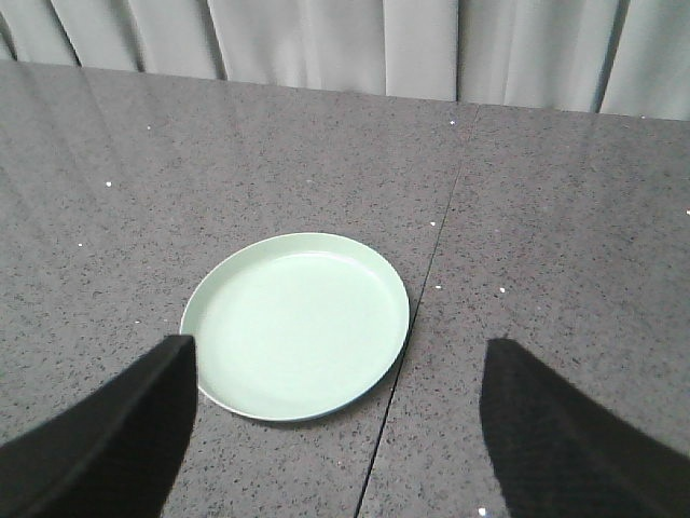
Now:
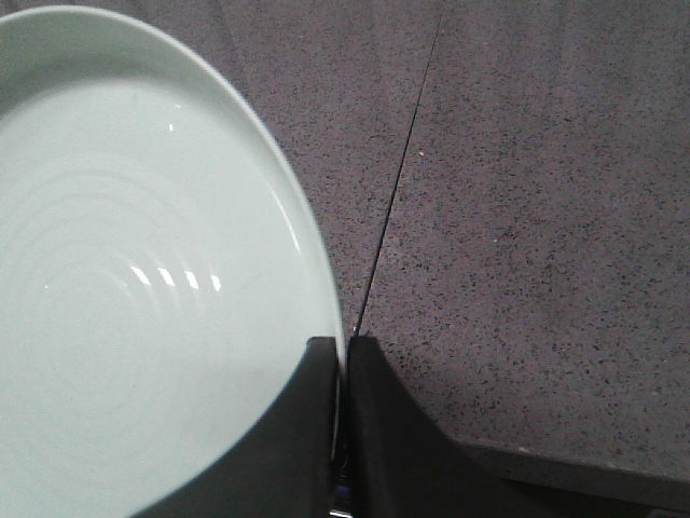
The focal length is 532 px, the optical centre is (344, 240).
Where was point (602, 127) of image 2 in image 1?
[610, 386]
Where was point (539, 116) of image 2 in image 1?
[544, 353]
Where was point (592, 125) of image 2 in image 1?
[600, 380]
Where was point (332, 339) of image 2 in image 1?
on the gripper
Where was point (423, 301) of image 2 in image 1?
out of view
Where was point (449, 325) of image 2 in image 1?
out of view
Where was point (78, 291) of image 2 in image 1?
out of view
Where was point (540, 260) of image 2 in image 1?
out of view
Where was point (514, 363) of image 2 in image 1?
out of view
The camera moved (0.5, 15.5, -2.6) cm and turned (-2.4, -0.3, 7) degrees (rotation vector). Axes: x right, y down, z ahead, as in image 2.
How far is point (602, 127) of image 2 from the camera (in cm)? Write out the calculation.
Match in image 1: (610, 386)
Lens distortion: small
Without the rotation = (610, 386) rotated by (2.4, 0.3, -7) degrees = (625, 329)
Shift in y = 329 − 127 = 202 px
Pixels from centre = 329 − 240 = 89 px
Depth = (focal length × move down − pixels from centre × move ahead) / shift = (532 × 15.5 − 89 × (-2.6)) / 202 = (8246 − (-231.4)) / 202 = 8477.4 / 202 = 42.0 cm
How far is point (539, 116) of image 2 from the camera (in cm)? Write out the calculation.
Match in image 1: (544, 353)
Lens distortion: small
Without the rotation = (544, 353) rotated by (2.4, 0.3, -7) degrees = (557, 305)
Shift in y = 305 − 116 = 189 px
Pixels from centre = 305 − 240 = 65 px
Depth = (focal length × move down − pixels from centre × move ahead) / shift = (532 × 15.5 − 65 × (-2.6)) / 189 = (8246 − (-169)) / 189 = 8415 / 189 = 44.5 cm
